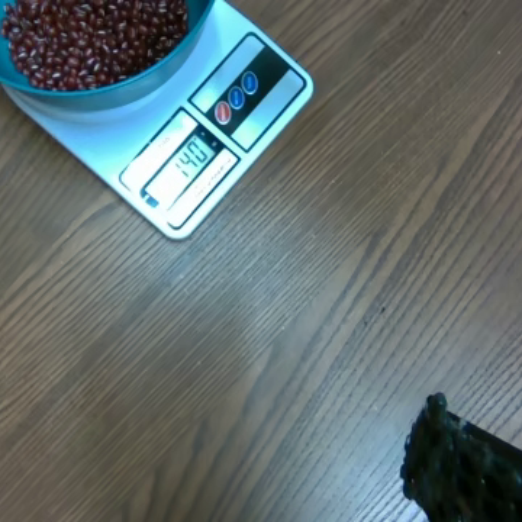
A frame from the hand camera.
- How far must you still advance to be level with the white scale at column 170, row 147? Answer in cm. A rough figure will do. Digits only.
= 25
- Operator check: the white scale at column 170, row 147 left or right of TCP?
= left
